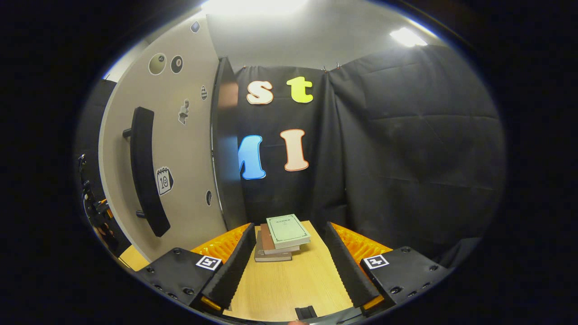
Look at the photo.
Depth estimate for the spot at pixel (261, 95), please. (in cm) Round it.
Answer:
80 cm.
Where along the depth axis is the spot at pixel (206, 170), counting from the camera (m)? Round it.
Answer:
0.31 m.
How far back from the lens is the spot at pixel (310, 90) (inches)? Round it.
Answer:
35 in.
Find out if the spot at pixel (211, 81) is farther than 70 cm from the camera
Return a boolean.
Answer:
False
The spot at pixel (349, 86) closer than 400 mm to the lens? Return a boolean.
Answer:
False
